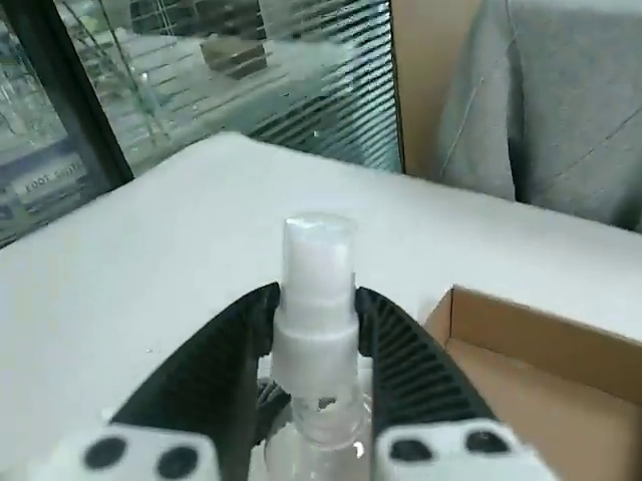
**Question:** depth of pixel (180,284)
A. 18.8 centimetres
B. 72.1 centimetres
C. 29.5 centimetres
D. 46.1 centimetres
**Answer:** D

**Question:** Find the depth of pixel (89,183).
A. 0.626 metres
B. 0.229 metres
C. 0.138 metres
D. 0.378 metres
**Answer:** A

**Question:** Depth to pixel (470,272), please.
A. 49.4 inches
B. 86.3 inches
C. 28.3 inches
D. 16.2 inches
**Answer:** D

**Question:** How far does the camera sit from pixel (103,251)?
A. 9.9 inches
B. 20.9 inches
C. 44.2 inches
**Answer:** B

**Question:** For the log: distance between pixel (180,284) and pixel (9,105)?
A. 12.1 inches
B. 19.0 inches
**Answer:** A

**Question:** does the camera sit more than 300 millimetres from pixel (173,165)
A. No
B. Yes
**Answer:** B

